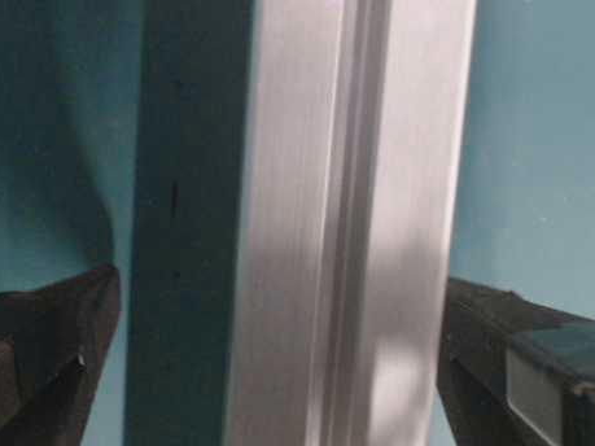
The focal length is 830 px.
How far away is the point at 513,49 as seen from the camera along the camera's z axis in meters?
0.18

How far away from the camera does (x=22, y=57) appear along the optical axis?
16.3 cm

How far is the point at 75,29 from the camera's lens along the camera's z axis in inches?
6.44

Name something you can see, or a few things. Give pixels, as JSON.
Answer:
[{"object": "rail", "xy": [349, 224]}]

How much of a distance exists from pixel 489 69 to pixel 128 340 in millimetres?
96

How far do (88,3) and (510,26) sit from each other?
0.09 m

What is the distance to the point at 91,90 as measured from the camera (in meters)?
0.17

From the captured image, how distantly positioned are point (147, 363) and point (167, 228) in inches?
1.15

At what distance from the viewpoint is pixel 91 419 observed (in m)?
0.17

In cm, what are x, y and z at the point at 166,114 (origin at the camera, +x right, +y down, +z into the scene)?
(-2.7, -2.2, 16.7)

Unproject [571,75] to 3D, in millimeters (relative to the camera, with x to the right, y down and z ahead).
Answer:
(59, -32, 180)

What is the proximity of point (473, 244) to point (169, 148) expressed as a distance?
0.07m

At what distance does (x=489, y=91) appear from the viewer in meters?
0.18

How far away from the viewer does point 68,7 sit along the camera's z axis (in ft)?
0.53

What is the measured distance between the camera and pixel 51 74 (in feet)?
0.54
